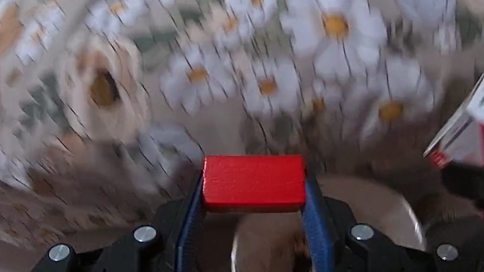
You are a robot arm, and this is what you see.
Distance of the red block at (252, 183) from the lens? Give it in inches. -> Looks like 4.2 in.
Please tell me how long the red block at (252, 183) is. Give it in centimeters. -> around 3.8 cm
